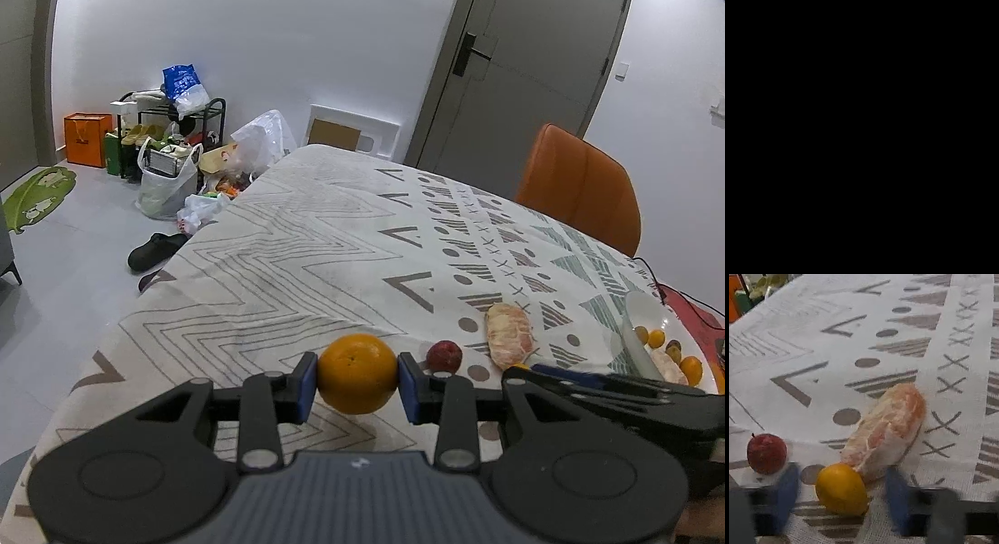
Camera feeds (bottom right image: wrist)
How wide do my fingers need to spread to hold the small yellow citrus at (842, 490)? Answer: Approximately 2.5 cm.
